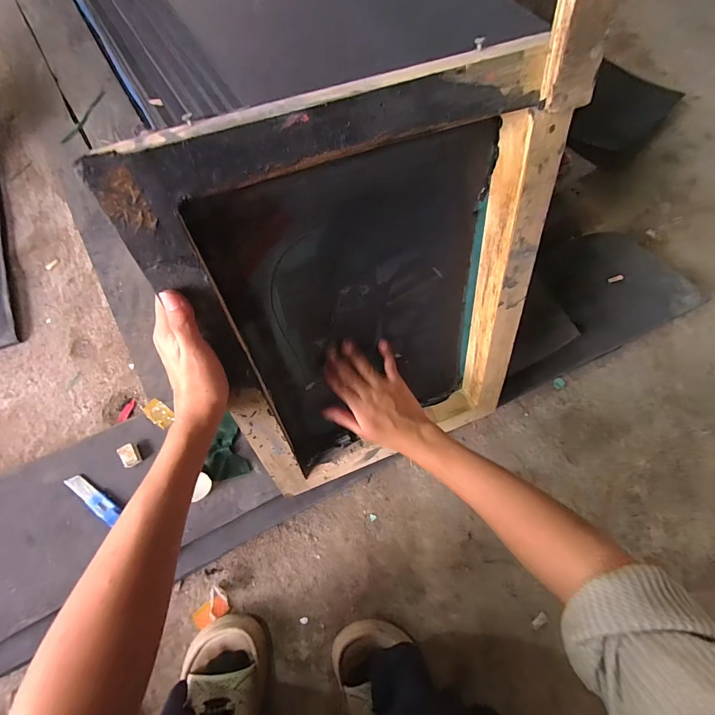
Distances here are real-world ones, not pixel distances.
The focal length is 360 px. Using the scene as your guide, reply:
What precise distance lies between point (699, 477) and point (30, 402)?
106.1cm

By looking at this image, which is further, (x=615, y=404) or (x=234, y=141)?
(x=615, y=404)

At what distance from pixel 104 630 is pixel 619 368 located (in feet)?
2.469

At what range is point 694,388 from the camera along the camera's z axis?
0.657 m

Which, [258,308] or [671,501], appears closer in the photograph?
[258,308]

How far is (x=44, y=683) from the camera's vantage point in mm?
186

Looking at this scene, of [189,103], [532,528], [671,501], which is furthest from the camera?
[671,501]

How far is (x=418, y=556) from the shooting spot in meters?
0.527

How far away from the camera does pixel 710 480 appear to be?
0.599m

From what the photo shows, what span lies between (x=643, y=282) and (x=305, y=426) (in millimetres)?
626

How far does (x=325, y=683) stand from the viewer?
0.476 meters

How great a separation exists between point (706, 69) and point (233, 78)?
1.449 m

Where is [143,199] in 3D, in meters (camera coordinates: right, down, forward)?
(-0.123, -0.090, 0.199)

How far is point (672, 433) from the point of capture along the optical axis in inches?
24.70

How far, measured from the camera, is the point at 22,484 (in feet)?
1.520

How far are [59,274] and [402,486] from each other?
0.723 m

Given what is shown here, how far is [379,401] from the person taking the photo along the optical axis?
429 millimetres

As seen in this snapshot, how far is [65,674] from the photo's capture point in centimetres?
18.9

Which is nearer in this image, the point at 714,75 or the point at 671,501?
the point at 671,501

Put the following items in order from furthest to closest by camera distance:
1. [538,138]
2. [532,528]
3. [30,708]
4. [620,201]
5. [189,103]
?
[620,201] > [189,103] > [532,528] > [538,138] > [30,708]

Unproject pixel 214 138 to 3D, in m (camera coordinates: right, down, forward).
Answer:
(-0.080, -0.121, 0.195)

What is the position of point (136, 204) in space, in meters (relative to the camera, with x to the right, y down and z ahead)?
(-0.127, -0.088, 0.198)

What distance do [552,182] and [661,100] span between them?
852 millimetres
